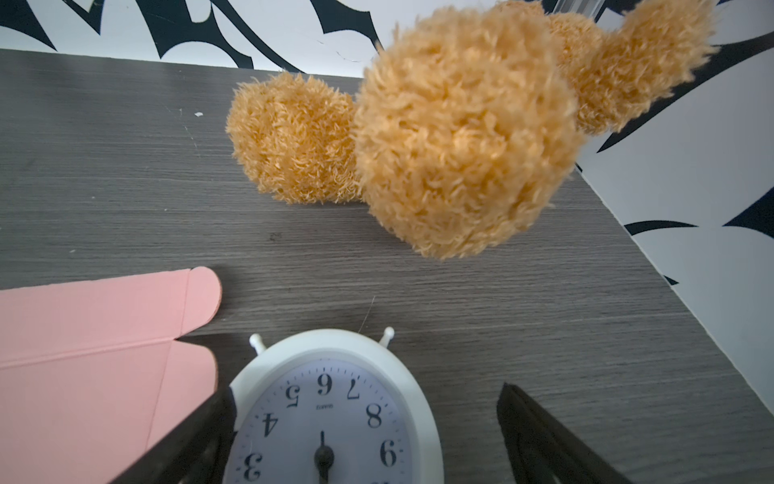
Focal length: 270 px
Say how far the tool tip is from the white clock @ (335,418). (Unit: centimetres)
About 2 cm
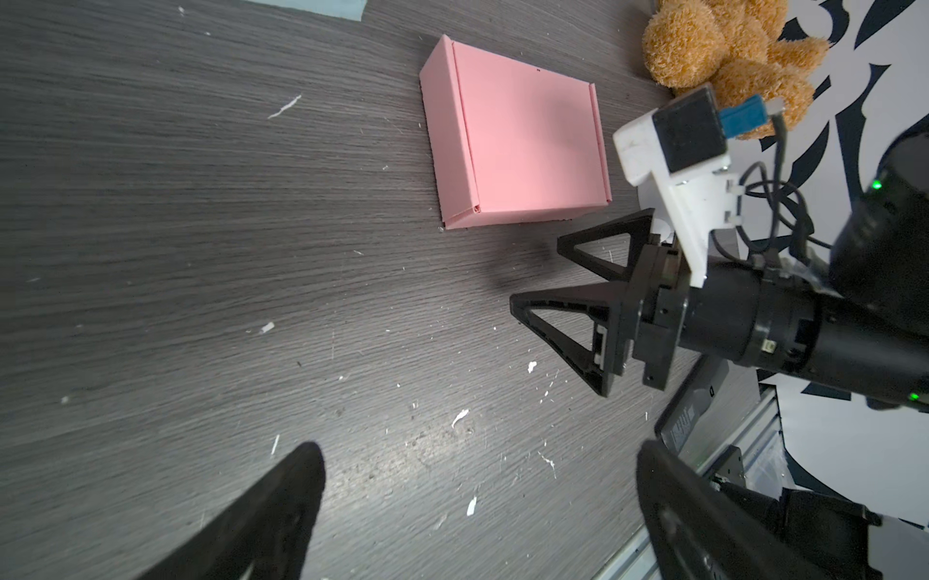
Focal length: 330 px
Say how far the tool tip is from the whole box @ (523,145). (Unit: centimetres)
About 20 cm
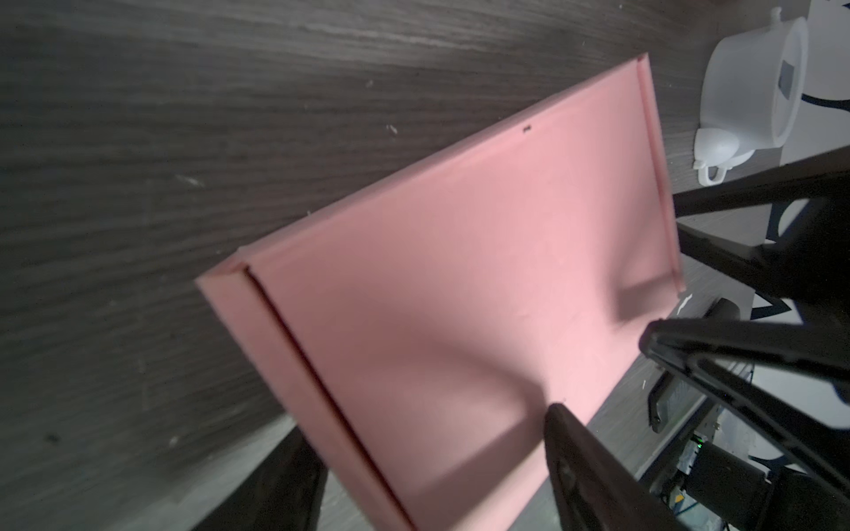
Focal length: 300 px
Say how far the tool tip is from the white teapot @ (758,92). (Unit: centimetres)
About 31 cm
